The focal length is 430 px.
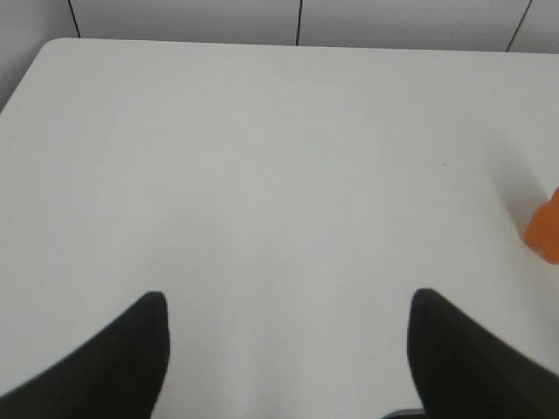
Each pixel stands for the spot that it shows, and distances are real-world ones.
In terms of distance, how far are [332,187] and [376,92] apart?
214 mm

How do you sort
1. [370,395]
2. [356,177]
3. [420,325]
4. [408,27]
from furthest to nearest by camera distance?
[408,27] > [356,177] > [370,395] > [420,325]

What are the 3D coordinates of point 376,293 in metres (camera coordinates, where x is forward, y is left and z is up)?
(0.397, -0.089, -0.091)

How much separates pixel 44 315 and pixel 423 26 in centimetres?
71.8

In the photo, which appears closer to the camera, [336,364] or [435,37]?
[336,364]

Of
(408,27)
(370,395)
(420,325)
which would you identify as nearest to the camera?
(420,325)

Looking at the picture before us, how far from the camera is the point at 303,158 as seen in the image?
52.0 centimetres

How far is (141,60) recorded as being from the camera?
0.648m

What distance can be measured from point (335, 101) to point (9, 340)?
46.6 cm

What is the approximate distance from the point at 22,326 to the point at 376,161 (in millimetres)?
400

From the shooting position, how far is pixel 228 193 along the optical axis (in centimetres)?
47.3

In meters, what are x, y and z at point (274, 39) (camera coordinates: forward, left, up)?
(0.769, 0.009, 0.278)

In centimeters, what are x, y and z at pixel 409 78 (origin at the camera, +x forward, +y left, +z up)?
(66.5, -19.9, 18.1)

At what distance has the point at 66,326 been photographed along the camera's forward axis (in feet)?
1.173

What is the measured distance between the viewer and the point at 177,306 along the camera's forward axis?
1.230 feet

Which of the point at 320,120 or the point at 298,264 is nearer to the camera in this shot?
the point at 298,264

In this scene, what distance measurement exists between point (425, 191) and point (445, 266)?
0.103 meters

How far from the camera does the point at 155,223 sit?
1.436ft

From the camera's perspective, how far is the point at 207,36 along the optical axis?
76.3cm

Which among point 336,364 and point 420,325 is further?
point 336,364

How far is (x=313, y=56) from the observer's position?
0.692 meters

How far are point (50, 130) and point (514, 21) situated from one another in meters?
0.757

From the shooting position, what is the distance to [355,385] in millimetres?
339
